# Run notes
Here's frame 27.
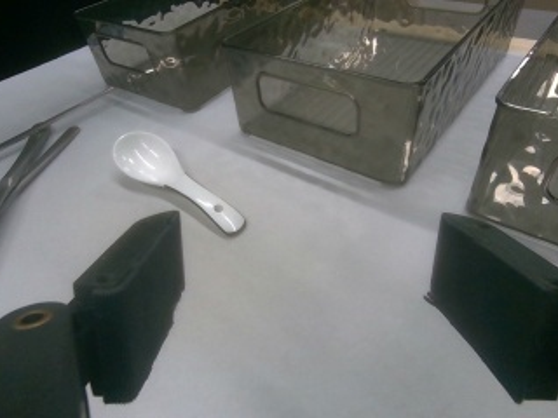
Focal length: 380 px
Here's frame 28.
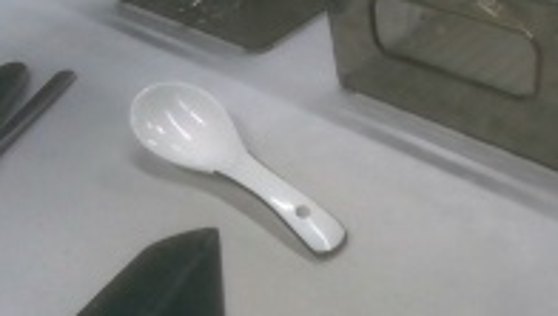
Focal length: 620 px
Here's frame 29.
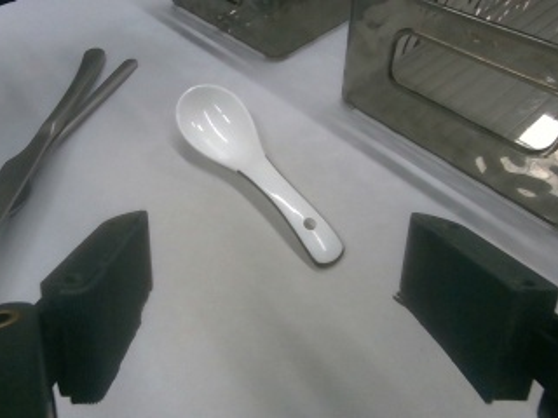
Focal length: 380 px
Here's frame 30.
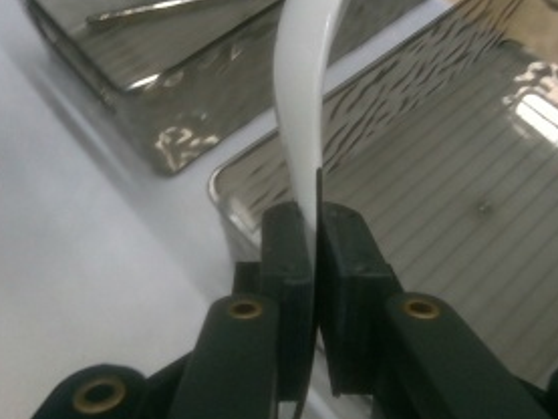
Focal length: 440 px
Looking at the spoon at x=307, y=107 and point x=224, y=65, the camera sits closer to the spoon at x=307, y=107.
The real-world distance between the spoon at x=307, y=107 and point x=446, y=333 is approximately 55 millimeters.
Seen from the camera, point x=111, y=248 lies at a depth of 242 millimeters.
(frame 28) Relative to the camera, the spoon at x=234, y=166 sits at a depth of 286 millimeters.
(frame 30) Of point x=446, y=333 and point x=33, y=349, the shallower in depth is point x=446, y=333.
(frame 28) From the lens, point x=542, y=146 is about 250 millimeters away.
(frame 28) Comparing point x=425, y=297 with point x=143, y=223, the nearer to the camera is point x=425, y=297.
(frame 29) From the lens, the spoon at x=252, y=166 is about 209 millimeters away.
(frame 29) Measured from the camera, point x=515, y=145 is 180 millimeters away.
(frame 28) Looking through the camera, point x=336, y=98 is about 328 millimeters away.
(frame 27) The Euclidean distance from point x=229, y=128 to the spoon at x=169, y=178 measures 81 millimeters.
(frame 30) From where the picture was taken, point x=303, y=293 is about 74 millimeters away.
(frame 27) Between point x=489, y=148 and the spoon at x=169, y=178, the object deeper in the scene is the spoon at x=169, y=178.
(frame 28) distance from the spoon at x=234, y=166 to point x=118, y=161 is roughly 66 millimeters
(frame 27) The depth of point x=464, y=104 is 323 millimeters.
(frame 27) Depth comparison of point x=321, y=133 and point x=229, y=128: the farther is point x=229, y=128.
